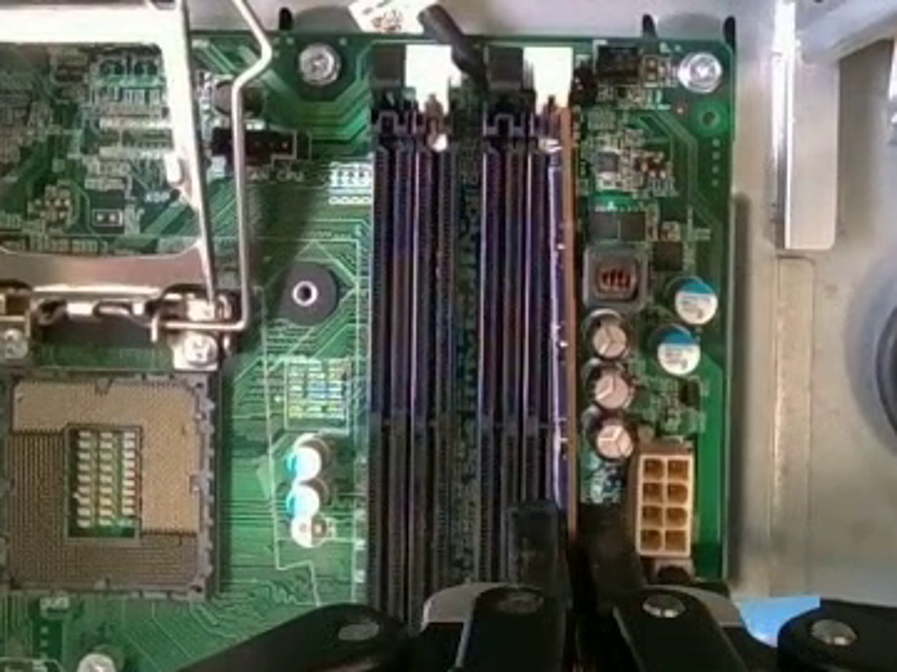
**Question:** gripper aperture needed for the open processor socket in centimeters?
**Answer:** 4.0 cm

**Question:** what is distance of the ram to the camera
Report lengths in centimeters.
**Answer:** 18.0 cm

